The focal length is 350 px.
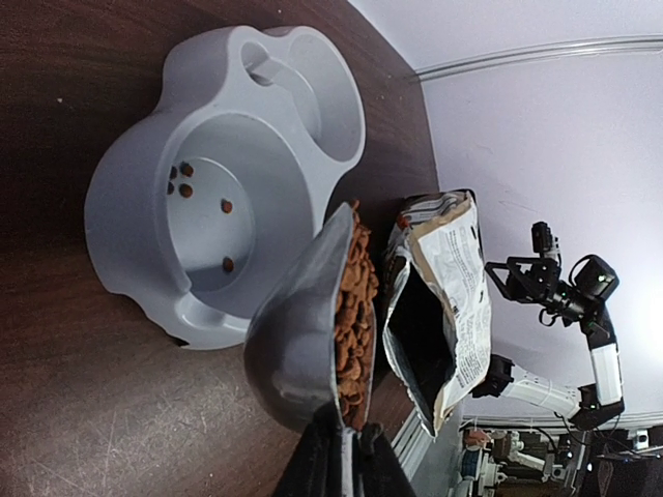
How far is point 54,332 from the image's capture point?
5.06 inches

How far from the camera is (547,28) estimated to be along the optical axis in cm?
60.0

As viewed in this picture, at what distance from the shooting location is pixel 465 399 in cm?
93.1

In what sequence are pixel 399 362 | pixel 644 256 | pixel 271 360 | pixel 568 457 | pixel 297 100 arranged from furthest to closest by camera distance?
pixel 568 457 → pixel 644 256 → pixel 399 362 → pixel 297 100 → pixel 271 360

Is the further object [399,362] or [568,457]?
[568,457]

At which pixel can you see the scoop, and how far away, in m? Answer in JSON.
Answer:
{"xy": [295, 343], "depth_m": 0.092}

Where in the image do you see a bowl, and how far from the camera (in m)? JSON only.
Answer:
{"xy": [136, 207], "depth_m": 0.139}

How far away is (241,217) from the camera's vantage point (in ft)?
0.818

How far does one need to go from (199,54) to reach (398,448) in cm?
56.0

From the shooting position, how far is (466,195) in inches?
18.29

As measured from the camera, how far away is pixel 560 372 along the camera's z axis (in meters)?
0.799

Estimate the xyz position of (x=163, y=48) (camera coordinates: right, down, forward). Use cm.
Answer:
(-12.2, -14.5, 18.9)

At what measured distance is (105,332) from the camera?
15.4 centimetres

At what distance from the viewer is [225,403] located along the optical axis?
222 mm

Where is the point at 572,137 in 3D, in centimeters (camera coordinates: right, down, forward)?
(58.9, -31.0, 71.7)

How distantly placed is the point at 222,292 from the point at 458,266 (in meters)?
0.257

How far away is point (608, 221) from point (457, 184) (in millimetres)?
421

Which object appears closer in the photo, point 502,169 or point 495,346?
point 502,169

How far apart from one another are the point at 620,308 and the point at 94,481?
1036 millimetres
